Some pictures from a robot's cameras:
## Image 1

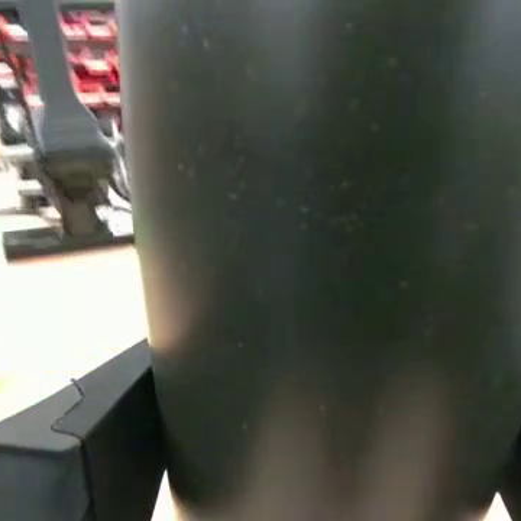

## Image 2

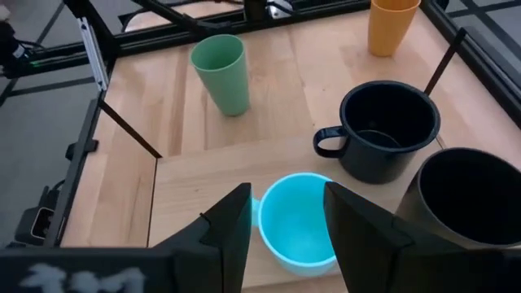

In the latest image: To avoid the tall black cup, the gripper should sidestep left.
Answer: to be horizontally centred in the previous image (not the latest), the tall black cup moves left.
